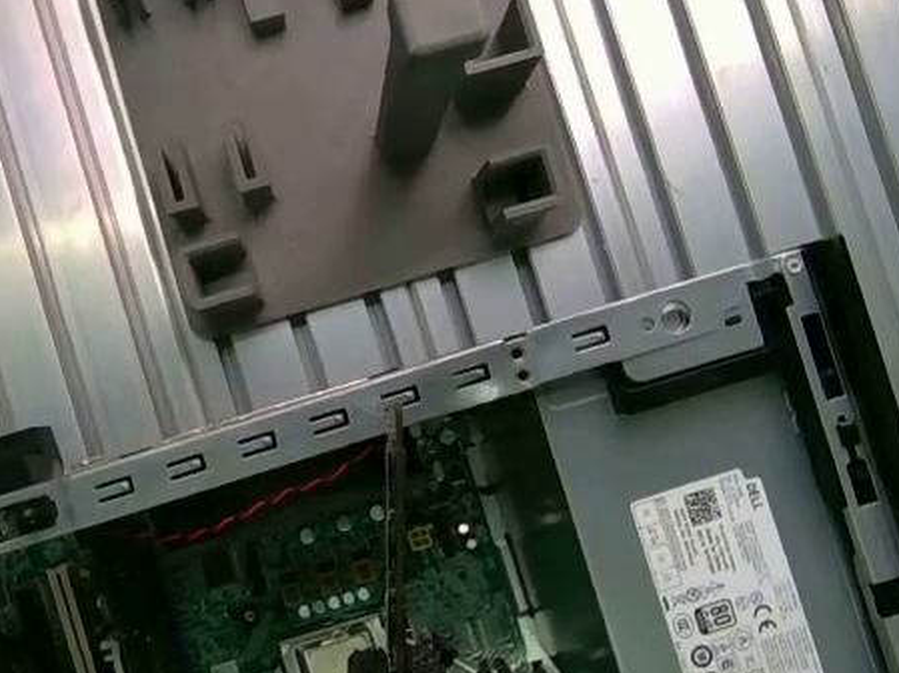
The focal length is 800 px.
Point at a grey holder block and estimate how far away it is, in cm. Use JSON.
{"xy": [497, 77], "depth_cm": 37.6}
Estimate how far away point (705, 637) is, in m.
0.247
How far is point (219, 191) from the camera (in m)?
0.401
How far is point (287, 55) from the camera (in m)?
0.403
